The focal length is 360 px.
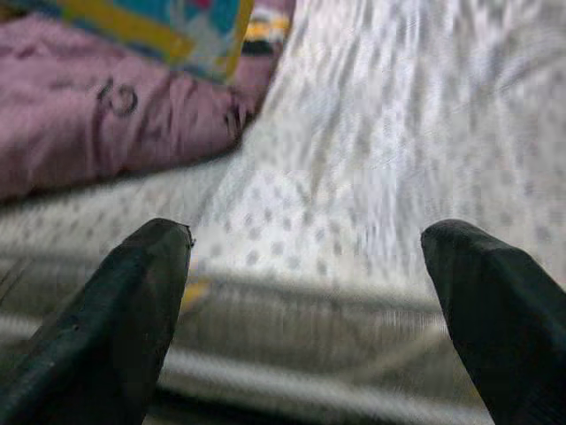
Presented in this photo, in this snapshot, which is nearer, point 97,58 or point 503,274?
point 503,274

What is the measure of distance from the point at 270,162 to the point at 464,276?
0.235 meters

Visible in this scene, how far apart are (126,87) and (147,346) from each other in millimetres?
281

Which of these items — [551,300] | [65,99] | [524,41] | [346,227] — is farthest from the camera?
[524,41]

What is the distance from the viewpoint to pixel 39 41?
0.488 m

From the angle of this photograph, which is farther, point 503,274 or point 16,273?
point 16,273

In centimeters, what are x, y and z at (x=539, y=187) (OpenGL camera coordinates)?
(17.8, 1.6, -25.0)

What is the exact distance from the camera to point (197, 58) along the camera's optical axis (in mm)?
250

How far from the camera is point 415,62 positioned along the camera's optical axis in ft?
1.248

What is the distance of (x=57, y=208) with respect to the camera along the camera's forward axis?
1.013 ft

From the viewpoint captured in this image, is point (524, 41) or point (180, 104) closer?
point (180, 104)

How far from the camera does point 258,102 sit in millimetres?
371

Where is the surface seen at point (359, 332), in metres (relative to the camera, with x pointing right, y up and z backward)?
(0.046, -0.072, -0.214)

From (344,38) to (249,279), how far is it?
340mm

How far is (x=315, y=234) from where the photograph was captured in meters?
0.249

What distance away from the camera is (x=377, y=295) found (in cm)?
21.5

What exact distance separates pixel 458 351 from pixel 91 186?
1.046ft

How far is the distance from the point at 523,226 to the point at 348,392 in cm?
15.4

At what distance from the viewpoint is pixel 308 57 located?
1.387ft

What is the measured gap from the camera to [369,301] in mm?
214

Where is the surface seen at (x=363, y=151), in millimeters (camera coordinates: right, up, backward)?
(68, 47, -299)

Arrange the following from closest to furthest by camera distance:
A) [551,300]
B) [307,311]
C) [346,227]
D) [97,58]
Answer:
[551,300]
[307,311]
[346,227]
[97,58]

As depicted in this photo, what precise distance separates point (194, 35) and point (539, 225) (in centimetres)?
25.5
